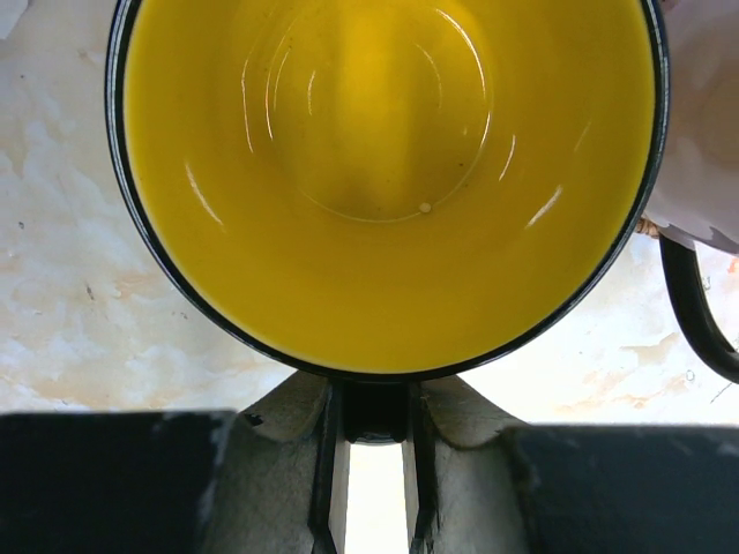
Prompt: Looking at this photo, what's the depth of the spot at pixel column 599, row 84?
Response: 84 mm, roughly.

Prompt: distance camera the spot at pixel column 441, row 377
Response: Approximately 88 mm.

Prompt: how far is it the spot at pixel column 682, row 43 to the spot at pixel column 222, row 148
Response: Best guess: 123 mm.

Prompt: How far is it from the spot at pixel column 345, row 22 over to the spot at pixel column 715, row 152?
Response: My estimate is 106 mm.

Prompt: How far does the spot at pixel column 251, row 237 lie from the point of view of this shot?
Response: It's 102 mm away.

